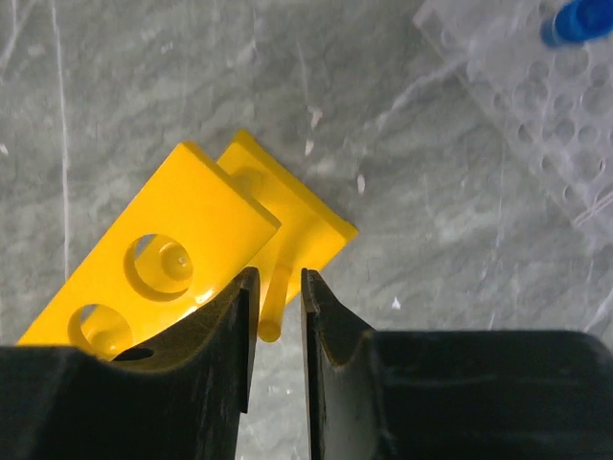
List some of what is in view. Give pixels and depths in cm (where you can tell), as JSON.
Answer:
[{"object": "rack", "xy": [188, 230], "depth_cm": 13.9}, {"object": "blue-capped tube", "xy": [586, 18]}]

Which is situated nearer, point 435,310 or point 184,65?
point 184,65

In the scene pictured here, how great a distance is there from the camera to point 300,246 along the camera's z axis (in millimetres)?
206

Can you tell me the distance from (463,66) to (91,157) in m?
0.190

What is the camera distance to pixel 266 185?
198mm

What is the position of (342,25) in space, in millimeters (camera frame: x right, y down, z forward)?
(17, -96, 194)

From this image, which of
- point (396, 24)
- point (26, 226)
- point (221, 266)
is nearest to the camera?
point (221, 266)

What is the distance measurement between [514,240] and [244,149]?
0.143 m

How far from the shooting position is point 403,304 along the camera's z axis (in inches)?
8.78

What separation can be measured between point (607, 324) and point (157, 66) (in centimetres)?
26.7

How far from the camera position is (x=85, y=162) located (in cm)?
21.3

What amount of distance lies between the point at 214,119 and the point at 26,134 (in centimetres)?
10.0

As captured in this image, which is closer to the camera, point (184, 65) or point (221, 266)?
point (221, 266)

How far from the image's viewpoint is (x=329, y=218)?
0.674ft

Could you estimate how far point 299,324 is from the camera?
22.8cm

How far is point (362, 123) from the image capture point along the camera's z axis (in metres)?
0.203

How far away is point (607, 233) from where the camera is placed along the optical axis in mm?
210

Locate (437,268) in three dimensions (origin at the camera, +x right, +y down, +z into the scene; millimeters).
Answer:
(68, 20, 218)
